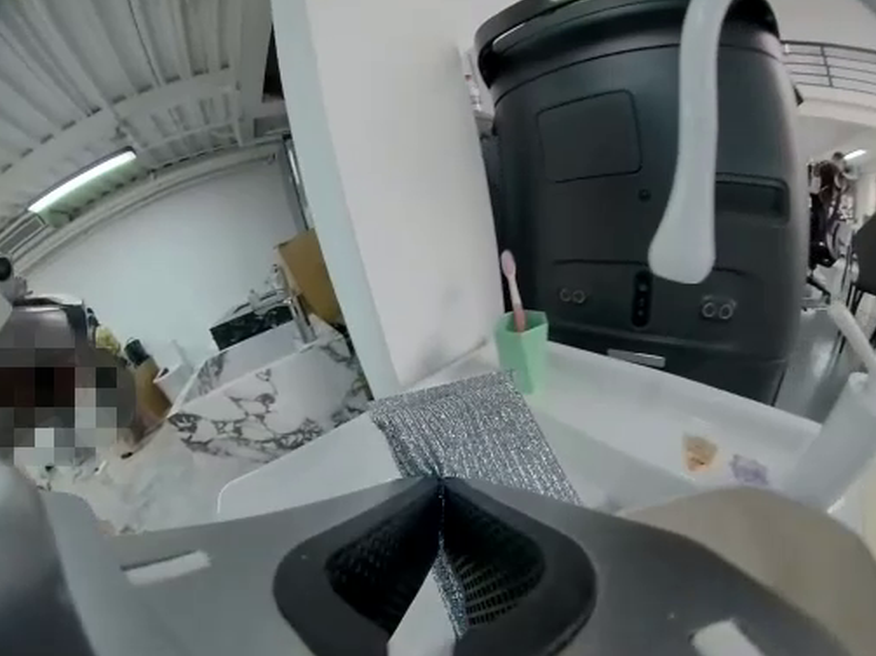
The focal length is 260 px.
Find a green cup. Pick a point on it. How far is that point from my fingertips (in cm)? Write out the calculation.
Where the fingertips would meet: pixel (429, 468), depth ≈ 10.7 cm
Green cup: pixel (519, 352), depth ≈ 30.2 cm
Forward = object depth − fingertip depth = 30.2 − 10.7 = 19.5 cm
Right of the fingertips ≈ 9.4 cm
Down from the fingertips ≈ -4.4 cm
Straight-line distance = √(forward² + right² + down²) = √(19.5² + 9.4² + (-4.4)²) = 22.1 cm
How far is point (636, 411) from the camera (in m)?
0.250
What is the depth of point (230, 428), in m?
0.503
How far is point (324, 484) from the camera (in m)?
0.271
